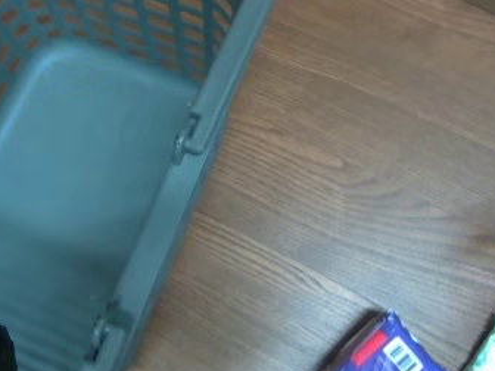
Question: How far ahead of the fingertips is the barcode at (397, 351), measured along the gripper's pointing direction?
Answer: 246mm.

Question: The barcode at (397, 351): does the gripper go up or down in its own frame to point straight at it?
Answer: Down.

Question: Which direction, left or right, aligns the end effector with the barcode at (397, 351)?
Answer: Right.

